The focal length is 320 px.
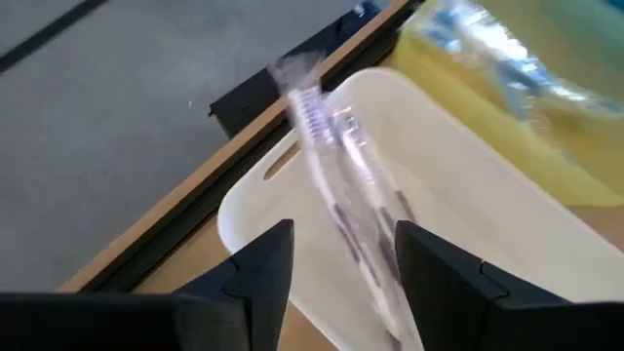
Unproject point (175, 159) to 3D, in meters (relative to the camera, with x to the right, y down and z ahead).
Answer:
(-0.495, -0.069, 1.122)

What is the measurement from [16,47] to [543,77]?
169.3cm

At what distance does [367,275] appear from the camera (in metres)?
0.204

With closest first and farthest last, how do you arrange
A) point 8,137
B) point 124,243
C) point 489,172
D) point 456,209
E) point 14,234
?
point 489,172, point 124,243, point 456,209, point 14,234, point 8,137

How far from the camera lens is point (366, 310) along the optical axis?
0.697 ft

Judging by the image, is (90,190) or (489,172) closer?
(489,172)

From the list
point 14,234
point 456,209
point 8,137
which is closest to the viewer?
point 456,209

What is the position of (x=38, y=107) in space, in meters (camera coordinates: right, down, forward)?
(-1.012, -0.260, 1.143)

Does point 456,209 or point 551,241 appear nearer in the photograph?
point 551,241

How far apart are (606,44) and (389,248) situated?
0.254 meters

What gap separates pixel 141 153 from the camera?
112.0 centimetres

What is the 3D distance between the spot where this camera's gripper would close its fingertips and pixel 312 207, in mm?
128

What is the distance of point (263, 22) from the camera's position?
1289 millimetres

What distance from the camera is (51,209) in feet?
3.450

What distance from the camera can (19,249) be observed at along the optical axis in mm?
1014

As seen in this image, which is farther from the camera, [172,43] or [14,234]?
[172,43]

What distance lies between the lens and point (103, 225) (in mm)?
1049

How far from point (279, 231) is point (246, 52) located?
1.294 metres

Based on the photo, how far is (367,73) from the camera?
0.193 meters

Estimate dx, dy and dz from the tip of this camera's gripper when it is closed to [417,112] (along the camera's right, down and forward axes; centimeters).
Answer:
(5.3, -5.9, 8.2)

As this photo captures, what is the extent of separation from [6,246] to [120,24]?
35.31 inches

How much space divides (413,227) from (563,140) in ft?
0.792

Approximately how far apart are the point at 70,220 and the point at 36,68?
623mm

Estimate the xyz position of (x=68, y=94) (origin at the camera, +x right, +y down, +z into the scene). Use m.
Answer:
(-0.918, -0.316, 1.164)

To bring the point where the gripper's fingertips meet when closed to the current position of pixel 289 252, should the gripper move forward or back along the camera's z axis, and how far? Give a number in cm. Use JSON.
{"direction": "back", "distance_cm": 1.8}

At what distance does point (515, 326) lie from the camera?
0.051 metres

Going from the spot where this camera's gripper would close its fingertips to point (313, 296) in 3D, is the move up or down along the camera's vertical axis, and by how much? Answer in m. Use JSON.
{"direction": "down", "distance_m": 0.062}
